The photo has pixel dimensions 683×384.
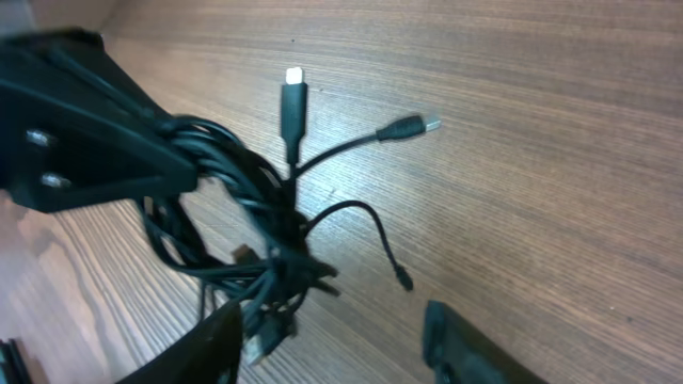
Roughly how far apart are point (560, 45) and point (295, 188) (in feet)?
0.848

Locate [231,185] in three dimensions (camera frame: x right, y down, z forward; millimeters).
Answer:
(-44, -3, 143)

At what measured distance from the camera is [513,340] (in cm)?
21.7

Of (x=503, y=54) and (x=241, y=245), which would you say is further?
(x=241, y=245)

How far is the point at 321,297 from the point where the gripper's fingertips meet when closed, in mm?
198

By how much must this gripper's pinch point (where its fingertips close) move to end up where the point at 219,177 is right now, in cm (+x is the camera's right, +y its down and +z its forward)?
(-4.9, -4.1, 5.0)

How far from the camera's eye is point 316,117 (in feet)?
1.183

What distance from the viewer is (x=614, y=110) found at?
0.788 feet

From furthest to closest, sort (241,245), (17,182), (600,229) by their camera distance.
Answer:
(241,245) > (600,229) > (17,182)

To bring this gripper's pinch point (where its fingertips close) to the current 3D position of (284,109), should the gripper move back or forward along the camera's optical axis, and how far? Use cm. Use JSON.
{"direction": "forward", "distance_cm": 5.5}

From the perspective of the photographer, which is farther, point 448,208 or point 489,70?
point 489,70

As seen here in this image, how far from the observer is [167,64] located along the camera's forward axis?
0.545 meters

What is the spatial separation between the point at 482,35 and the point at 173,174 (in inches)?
11.39

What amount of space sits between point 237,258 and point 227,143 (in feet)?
0.691

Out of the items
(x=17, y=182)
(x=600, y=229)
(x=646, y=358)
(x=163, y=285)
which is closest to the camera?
(x=17, y=182)

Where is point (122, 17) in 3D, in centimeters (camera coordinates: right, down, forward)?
(-44.0, -35.4, 69.9)

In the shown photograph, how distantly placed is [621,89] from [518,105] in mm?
66

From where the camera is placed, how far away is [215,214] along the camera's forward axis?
1.225 feet

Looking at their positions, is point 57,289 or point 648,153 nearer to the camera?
point 648,153

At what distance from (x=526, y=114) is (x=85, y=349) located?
0.505 m

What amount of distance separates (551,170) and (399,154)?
0.377 ft

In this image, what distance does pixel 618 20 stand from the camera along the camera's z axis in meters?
0.261

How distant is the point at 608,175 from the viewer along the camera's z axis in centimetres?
22.7

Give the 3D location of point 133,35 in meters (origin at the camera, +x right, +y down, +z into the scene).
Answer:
(-0.381, -0.290, 0.640)

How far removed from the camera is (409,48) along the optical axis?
34.0 centimetres

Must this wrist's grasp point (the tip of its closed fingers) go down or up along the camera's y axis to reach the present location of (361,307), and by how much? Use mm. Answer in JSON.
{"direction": "down", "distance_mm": 55}

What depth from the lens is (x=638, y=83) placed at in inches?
9.42
